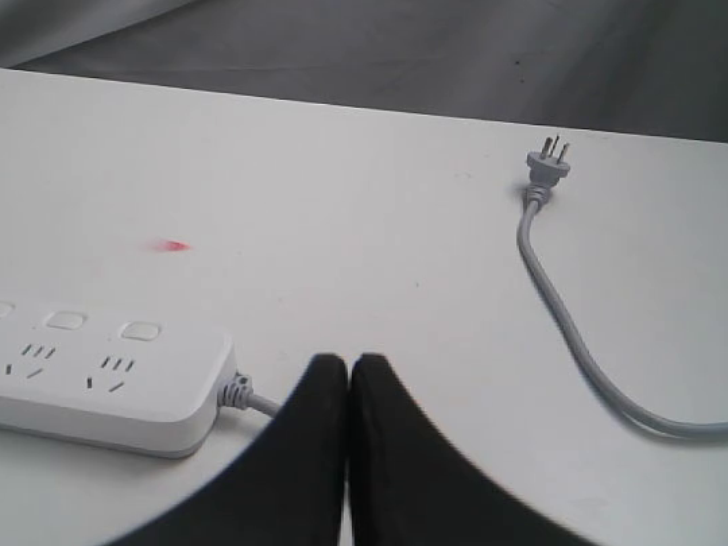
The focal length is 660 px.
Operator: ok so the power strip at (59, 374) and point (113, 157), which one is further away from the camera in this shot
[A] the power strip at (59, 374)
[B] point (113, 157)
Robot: B
